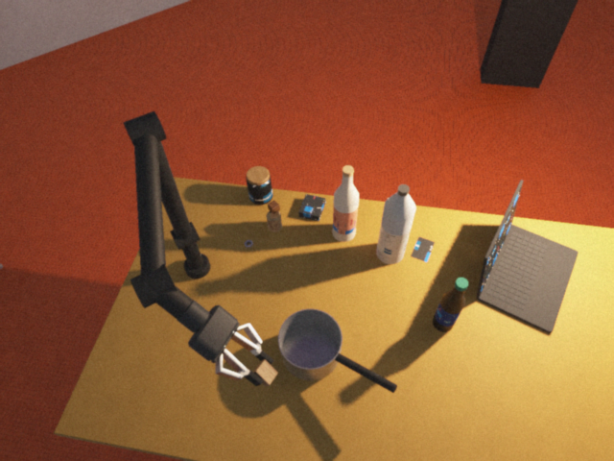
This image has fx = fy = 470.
1. Measure how far the block located at [265, 373] and the surface at [473, 438] are from each other.
It comes to 2.0 feet.
2. the surface at [126, 216] vs the pot located at [318, 348], which is further away
The surface at [126, 216], by depth.
3. Camera distance of the jar located at [259, 185]?
Its depth is about 5.1 feet.
4. Depth-wise, which is further back, the block located at [265, 373] or the bottle located at [395, 226]?
The bottle sits farther back.
5. Checking: how far is the surface at [382, 424] from my camera right now?
The camera is 3.9 feet from the surface at [382, 424].
